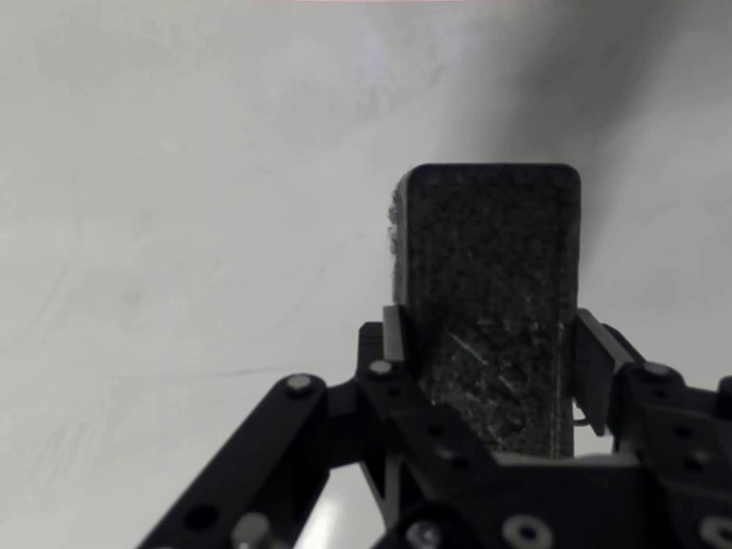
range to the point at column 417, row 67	0.283 metres
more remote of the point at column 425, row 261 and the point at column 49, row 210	The point at column 49, row 210
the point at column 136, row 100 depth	0.291 metres
